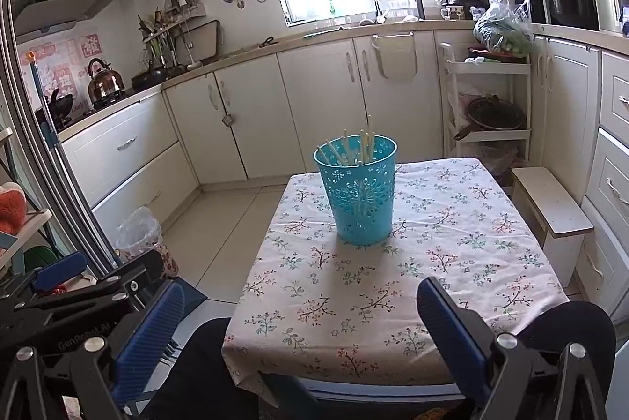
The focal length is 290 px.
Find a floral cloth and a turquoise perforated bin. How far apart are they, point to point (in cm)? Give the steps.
Floral cloth: at (395, 286), depth ≈ 39.3 cm
Turquoise perforated bin: at (359, 191), depth ≈ 42.4 cm
Gap across the image ≈ 14.8 cm
Depth gap = 42.4 - 39.3 = 3.1 cm
Total distance = √(gap across the image² + depth gap²) = √(14.8² + 3.1²) = 15.1 cm
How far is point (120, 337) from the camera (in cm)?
7.0
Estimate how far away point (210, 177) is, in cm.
176.5
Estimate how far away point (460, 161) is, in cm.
63.9
